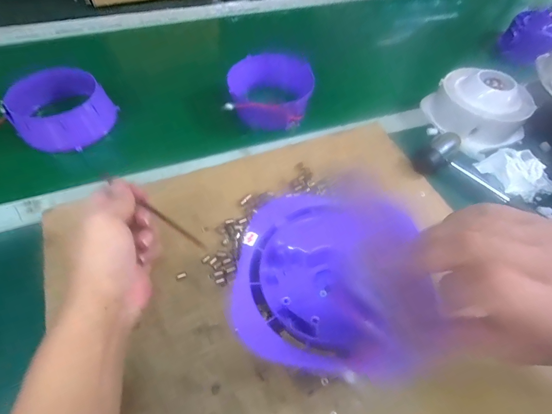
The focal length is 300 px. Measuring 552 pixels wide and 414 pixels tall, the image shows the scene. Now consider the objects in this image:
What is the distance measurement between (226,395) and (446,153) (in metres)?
0.391

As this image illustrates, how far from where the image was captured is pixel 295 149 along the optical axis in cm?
41.6

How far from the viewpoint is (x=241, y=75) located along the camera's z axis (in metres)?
0.479

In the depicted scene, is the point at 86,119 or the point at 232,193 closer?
the point at 232,193

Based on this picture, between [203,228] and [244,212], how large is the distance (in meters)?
0.049

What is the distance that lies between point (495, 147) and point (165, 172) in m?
0.477

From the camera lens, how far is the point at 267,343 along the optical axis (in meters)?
0.194

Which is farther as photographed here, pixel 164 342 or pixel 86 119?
pixel 86 119

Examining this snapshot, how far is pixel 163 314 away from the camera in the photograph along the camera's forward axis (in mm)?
289

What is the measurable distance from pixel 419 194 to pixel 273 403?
0.294m

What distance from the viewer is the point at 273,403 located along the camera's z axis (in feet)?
0.838

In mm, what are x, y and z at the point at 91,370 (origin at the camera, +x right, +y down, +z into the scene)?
(-121, 107, 197)

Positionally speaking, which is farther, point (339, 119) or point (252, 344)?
point (339, 119)

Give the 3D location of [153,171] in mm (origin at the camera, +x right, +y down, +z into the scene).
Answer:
(-161, -46, 395)

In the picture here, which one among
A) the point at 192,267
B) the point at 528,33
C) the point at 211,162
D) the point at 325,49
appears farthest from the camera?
the point at 325,49

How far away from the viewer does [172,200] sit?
35.4 centimetres

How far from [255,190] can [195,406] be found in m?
0.228

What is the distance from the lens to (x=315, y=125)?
1.324 metres

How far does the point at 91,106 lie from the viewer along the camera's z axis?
0.435 meters

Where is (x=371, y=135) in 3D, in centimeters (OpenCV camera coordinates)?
(13.7, -10.3, 43.2)

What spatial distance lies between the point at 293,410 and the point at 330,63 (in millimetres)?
1156

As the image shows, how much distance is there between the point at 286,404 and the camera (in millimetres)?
256

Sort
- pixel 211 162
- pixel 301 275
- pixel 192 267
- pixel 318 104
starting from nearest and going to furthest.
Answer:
pixel 301 275 → pixel 192 267 → pixel 211 162 → pixel 318 104
